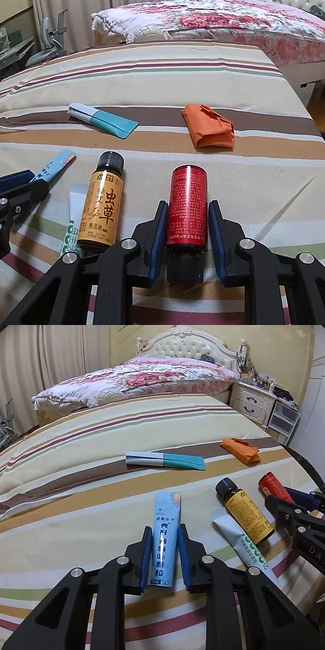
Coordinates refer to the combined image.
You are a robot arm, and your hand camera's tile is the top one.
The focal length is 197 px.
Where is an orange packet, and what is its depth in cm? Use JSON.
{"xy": [210, 127], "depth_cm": 15.9}
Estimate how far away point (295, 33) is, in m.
0.761
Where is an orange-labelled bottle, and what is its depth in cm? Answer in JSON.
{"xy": [103, 205], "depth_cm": 10.8}
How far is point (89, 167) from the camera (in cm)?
15.1
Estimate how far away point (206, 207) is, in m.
0.112
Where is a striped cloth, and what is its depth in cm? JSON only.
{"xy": [157, 87], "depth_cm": 22.9}
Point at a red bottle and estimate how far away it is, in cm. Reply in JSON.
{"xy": [187, 205], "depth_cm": 10.7}
